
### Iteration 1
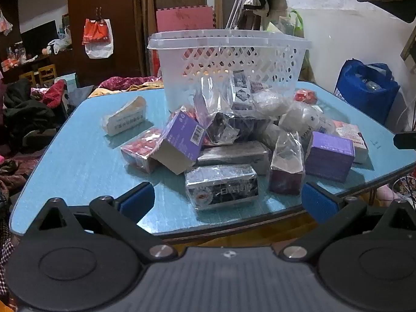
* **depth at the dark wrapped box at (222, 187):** 201 mm
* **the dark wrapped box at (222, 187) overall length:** 66 mm

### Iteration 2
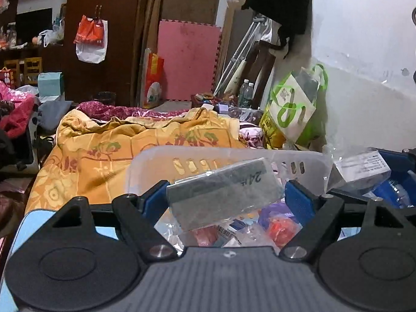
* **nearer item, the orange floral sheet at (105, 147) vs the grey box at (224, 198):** the grey box
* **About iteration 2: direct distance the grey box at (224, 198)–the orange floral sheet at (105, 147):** 838 mm
